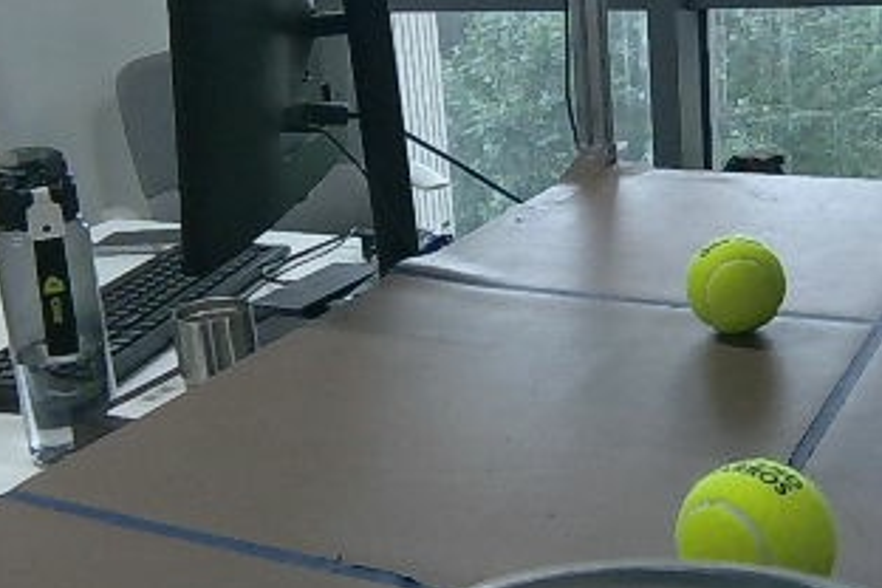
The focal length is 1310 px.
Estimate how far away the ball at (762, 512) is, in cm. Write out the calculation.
True span ≈ 6.3 cm
Opposite edges: (681, 503), (832, 521)
Span in the image = √((832 - 681)² + (521 - 503)²) = 152 px
Distance = focal length · true span / span in the image = 1310 · 6.3 / 152 = 54.3 cm
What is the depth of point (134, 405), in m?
0.931
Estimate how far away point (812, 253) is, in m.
1.072
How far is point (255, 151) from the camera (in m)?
1.075
